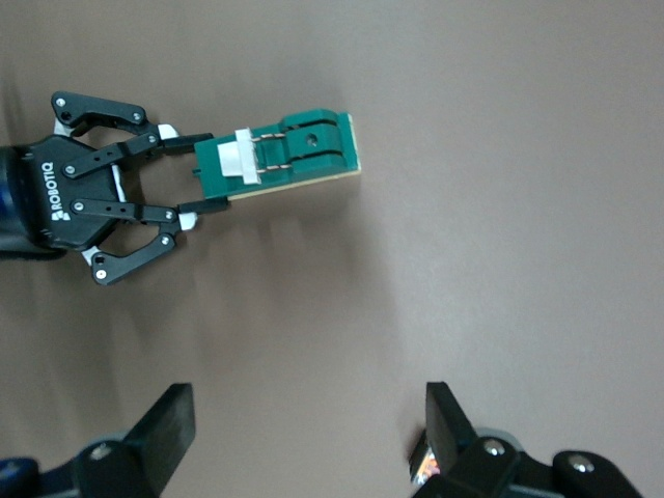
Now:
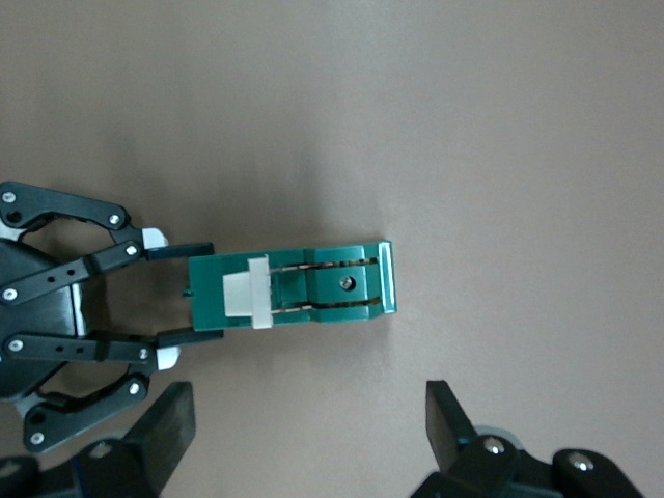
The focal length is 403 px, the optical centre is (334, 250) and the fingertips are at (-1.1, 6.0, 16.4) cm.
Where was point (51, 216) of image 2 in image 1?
[91, 120]
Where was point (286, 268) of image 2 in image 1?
[265, 135]
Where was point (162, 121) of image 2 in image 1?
[166, 47]
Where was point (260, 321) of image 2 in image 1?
[249, 177]
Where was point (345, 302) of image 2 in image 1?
[311, 153]
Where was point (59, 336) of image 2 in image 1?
[107, 201]
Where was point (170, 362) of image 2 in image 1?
[190, 224]
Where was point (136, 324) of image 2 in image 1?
[163, 201]
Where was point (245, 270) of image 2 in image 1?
[233, 140]
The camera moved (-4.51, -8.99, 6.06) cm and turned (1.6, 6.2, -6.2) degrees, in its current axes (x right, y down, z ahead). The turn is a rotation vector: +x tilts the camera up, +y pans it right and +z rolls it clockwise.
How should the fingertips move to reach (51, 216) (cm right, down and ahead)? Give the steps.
Same point in image 1: (91, 120)
Lens distortion: small
Corrected for the turn = (91, 120) rotated by (-1.6, -6.2, 6.2) degrees = (47, 94)
Parallax in y = 94 - 216 = -122 px
Pixels from centre = 94 - 250 = -156 px
Depth = (focal length * move down - pixels from centre * move ahead) / parallax = (403 * (-8.99) - (-156) * 6.06) / (-122) = (-3622.97 - (-945.36)) / (-122) = -2677.61 / (-122) = 21.9 cm
Right of the camera ~ -15.6 cm
Down from the camera ~ -1.9 cm
From the fingertips = (right, down, depth) - fingertips = (-15.6, -1.9, 21.9) - (-1.1, 6.0, 16.4) = (-14.5, -7.9, 5.5) cm
Is that point where the fingertips would close? no
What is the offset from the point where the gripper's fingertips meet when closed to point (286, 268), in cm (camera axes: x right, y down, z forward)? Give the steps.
Same point in image 1: (265, 135)
Lens distortion: small
Corrected for the turn = (265, 135) rotated by (-1.6, -6.2, 6.2) degrees = (232, 135)
Parallax in y = 135 - 268 = -133 px
Pixels from centre = 135 - 250 = -115 px
Depth = (focal length * move down - pixels from centre * move ahead) / parallax = (403 * (-8.99) - (-115) * 6.06) / (-133) = (-3622.97 - (-696.9)) / (-133) = -2926.07 / (-133) = 22.0 cm
Right of the camera = (x - centre x) * depth / focal length = (286 - 334) * 22.0 / 403 = -2.6 cm
Down from the camera = (y - centre y) * depth / focal length = (268 - 250) * 22.0 / 403 = 1.0 cm
From the fingertips = (right, down, depth) - fingertips = (-2.6, 1.0, 22.0) - (-1.1, 6.0, 16.4) = (-1.5, -5.0, 5.6) cm
Is that point where the fingertips would close? no
